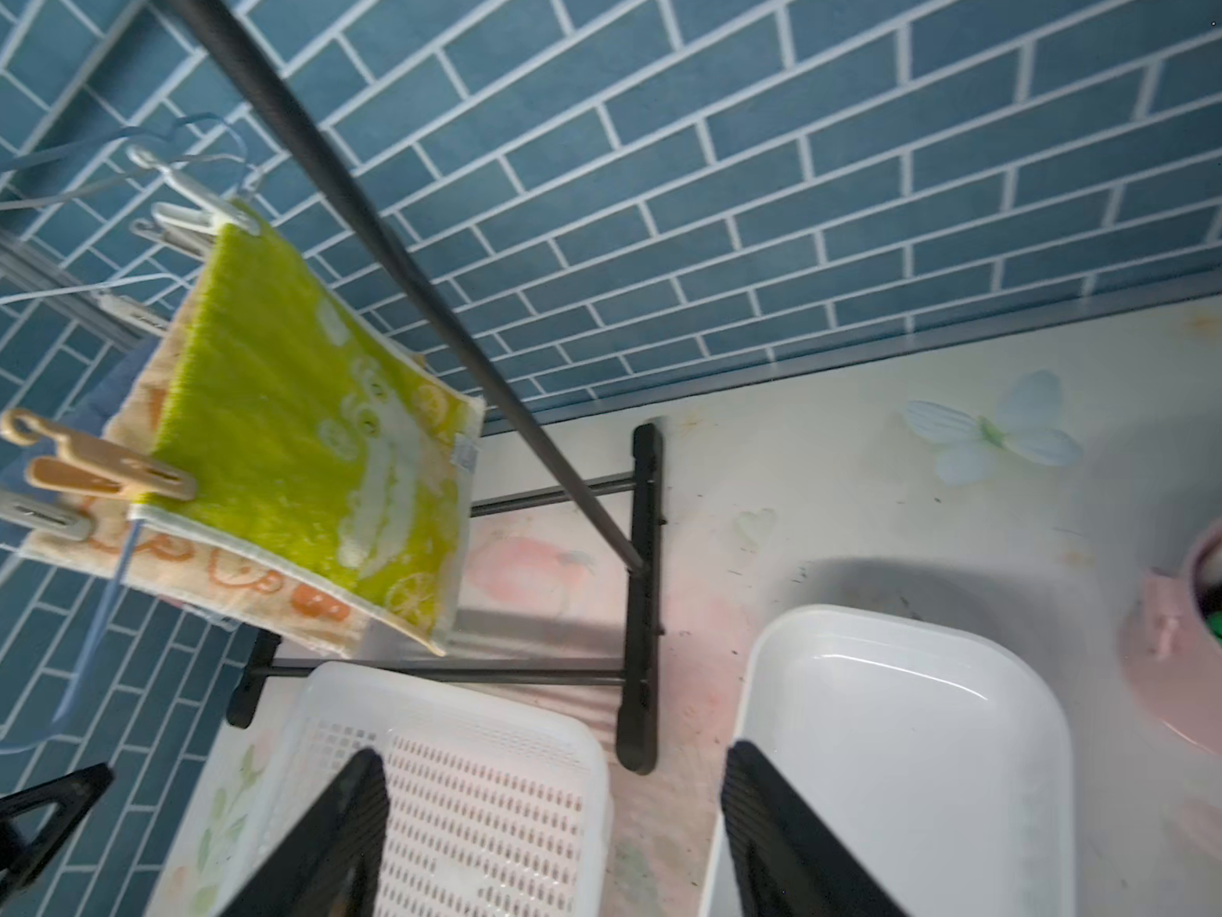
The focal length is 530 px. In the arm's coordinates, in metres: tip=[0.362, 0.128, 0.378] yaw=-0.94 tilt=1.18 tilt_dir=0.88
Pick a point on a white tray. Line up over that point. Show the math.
White tray: at (905, 723)
Where the gripper would land: (821, 860)
Gap right in the image ≈ 0.074 m
Gap up in the image ≈ 0.070 m
Image right, in the arm's axes = (cos(yaw), sin(yaw)) = (cos(-0.94), sin(-0.94)) = (0.590, -0.808)
Image up, in the arm's axes = (-sin(yaw), cos(yaw)) = (0.808, 0.590)
Move = gap right · image right + gap up · image up = 0.074 · (0.590, -0.808) + 0.070 · (0.808, 0.590) = (0.100, -0.018) m
New position = tip + move = (0.362, 0.128) + (0.100, -0.018) = (0.462, 0.110) m
Length of the move = √(0.100² + (-0.018)²) = 0.102 m
Lined up before moving (within 0.02 m)? 0.102 ≥ 0.02, so no
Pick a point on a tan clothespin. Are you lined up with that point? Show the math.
Tan clothespin: at (91, 469)
Where the gripper would land: (821, 860)
Gap right in the image ≈ -0.207 m
Gap up in the image ≈ 0.117 m
Image right, in the arm's axes = (cos(yaw), sin(yaw)) = (cos(-0.94), sin(-0.94)) = (0.590, -0.808)
Image up, in the arm's axes = (-sin(yaw), cos(yaw)) = (0.808, 0.590)
Move = gap right · image right + gap up · image up = -0.207 · (0.590, -0.808) + 0.117 · (0.808, 0.590) = (-0.028, 0.236) m
New position = tip + move = (0.362, 0.128) + (-0.028, 0.236) = (0.334, 0.364) m
Length of the move = √((-0.028)² + 0.236²) = 0.238 m
Lined up (within 0.02 m)? 0.238 ≥ 0.02, so no
